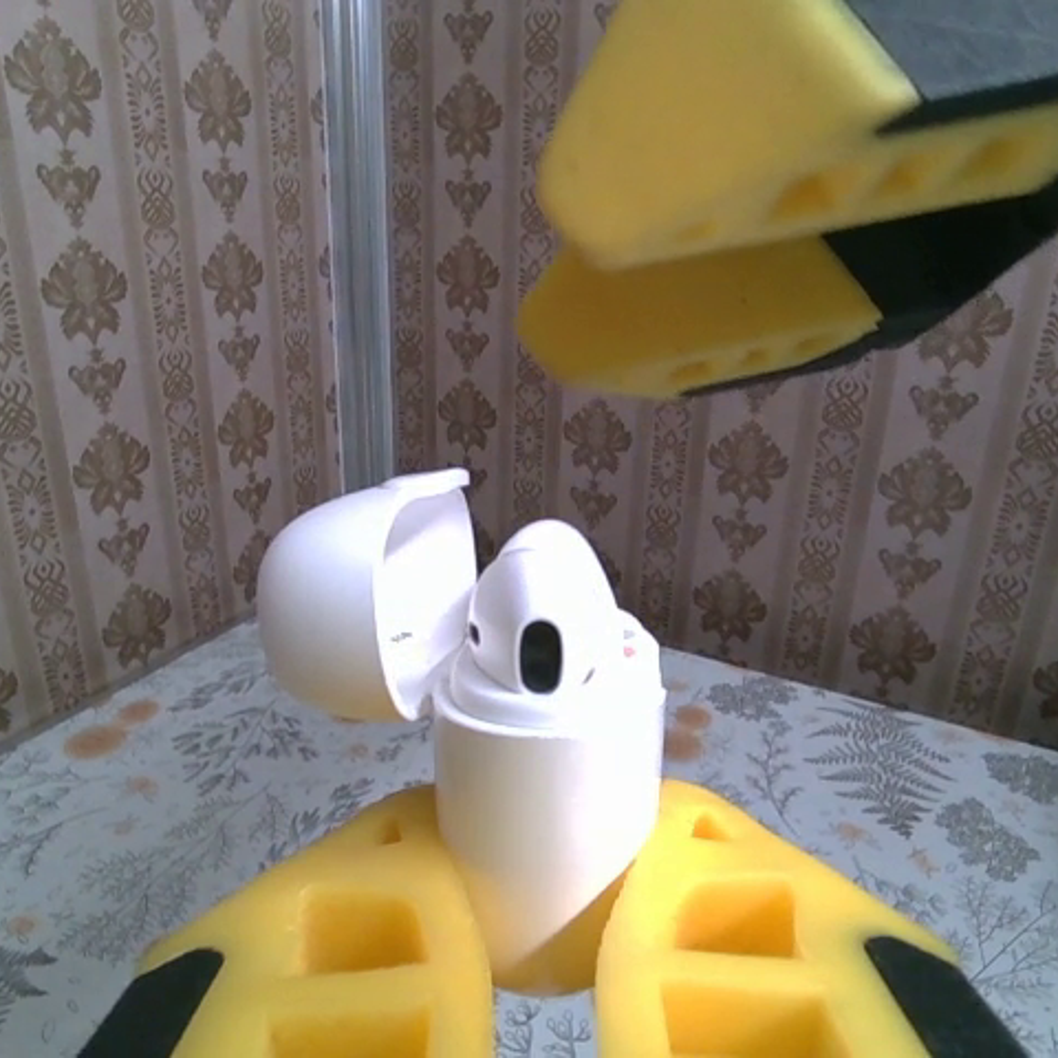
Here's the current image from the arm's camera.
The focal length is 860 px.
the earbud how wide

0.014 m

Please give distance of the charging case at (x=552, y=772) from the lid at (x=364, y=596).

0.021 m

